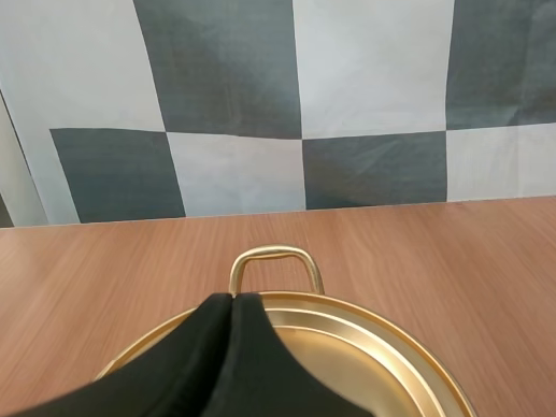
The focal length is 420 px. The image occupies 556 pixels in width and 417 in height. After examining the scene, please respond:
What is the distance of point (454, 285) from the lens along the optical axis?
1.116 feet

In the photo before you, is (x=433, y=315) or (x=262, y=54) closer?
(x=433, y=315)

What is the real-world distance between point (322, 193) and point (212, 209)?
5.47 inches

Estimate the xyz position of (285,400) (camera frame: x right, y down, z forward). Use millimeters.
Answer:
(1, 28, 61)

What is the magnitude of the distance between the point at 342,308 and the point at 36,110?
17.70 inches

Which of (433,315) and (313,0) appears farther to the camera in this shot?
(313,0)

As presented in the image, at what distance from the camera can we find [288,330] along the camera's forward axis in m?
0.229

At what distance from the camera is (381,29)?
0.412m

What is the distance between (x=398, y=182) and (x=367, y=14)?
0.175 m

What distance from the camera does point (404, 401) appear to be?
0.190 m

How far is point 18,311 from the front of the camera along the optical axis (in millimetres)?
348

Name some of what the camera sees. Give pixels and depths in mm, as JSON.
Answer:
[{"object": "wooden table", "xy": [499, 259], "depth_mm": 366}, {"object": "gold pot", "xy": [386, 378], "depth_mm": 200}]

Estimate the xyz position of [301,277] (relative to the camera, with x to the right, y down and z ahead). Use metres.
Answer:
(0.020, 0.060, 0.363)

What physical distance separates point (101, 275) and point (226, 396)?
0.356 meters

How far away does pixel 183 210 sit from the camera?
20.71 inches

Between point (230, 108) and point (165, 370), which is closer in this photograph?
point (165, 370)

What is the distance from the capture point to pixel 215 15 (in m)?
0.408

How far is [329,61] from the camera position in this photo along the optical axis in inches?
16.60
